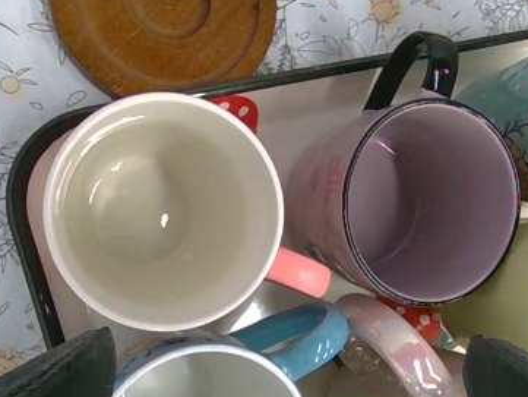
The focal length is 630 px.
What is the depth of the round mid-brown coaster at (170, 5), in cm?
30.1
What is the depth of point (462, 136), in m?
0.291
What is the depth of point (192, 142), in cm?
25.7
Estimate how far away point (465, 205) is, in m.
0.312
